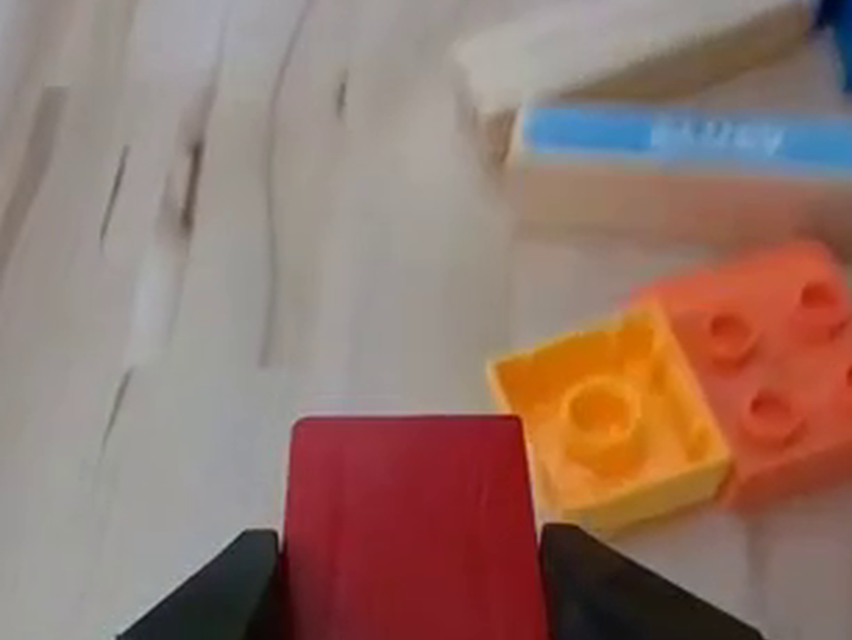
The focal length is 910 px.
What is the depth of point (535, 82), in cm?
19.5
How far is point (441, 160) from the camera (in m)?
0.21
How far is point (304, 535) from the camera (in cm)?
10.4
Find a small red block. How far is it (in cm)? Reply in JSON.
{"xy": [413, 557], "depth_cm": 10.1}
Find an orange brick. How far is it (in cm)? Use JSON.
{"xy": [817, 404], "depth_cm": 14.9}
